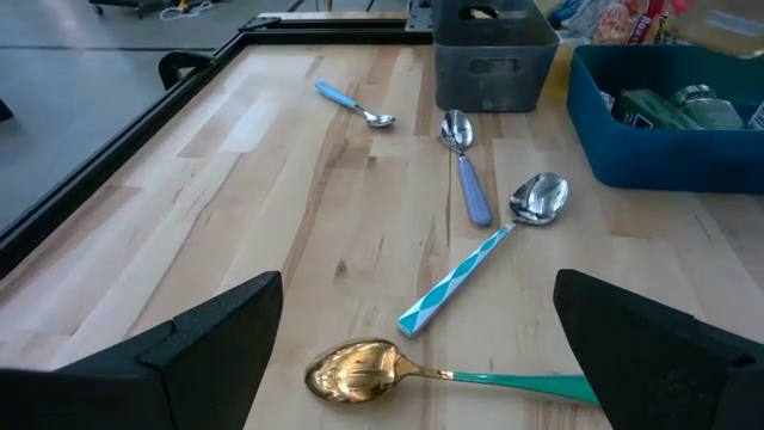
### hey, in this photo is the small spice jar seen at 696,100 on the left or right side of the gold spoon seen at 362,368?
right

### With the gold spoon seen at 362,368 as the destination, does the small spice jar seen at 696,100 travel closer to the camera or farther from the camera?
closer

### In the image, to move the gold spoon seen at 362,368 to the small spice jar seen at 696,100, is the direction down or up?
up

